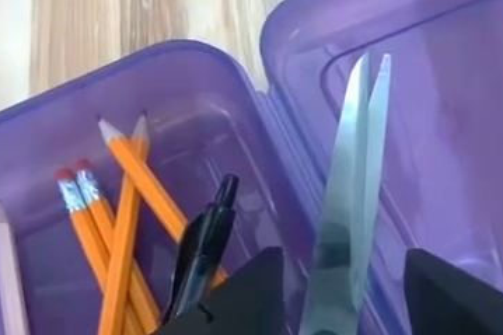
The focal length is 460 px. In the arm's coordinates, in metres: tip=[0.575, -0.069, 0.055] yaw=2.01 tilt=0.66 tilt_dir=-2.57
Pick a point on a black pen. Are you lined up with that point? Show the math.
Black pen: at (202, 234)
Where the gripper would land if lowered straight down: (345, 269)
Offset right in the picture ≈ -0.046 m
Offset up in the picture ≈ 0.014 m
Picture right, in the arm's axes = (cos(yaw), sin(yaw)) = (cos(2.01), sin(2.01)) = (-0.425, 0.905)
Picture up, in the arm's axes = (-sin(yaw), cos(yaw)) = (-0.905, -0.425)
Move = offset right · picture right + offset up · picture up = -0.046 · (-0.425, 0.905) + 0.014 · (-0.905, -0.425) = (0.007, -0.048) m
Target = tip + move = (0.575, -0.069) + (0.007, -0.048) = (0.582, -0.117) m
Length of the move = √(0.007² + (-0.048)²) = 0.049 m
Lined up (within 0.02 m)? 0.049 ≥ 0.02, so no
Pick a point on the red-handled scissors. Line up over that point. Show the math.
Red-handled scissors: at (350, 171)
Where the gripper would land if lowered straight down: (345, 269)
Offset right in the picture ≈ 0.002 m
Offset up in the picture ≈ 0.026 m
Picture right, in the arm's axes = (cos(yaw), sin(yaw)) = (cos(2.01), sin(2.01)) = (-0.425, 0.905)
Picture up, in the arm's axes = (-sin(yaw), cos(yaw)) = (-0.905, -0.425)
Move = offset right · picture right + offset up · picture up = 0.002 · (-0.425, 0.905) + 0.026 · (-0.905, -0.425) = (-0.024, -0.009) m
Target = tip + move = (0.575, -0.069) + (-0.024, -0.009) = (0.551, -0.078) m
Length of the move = √((-0.024)² + (-0.009)²) = 0.026 m
Lined up already (within 0.02 m)? 0.026 ≥ 0.02, so no
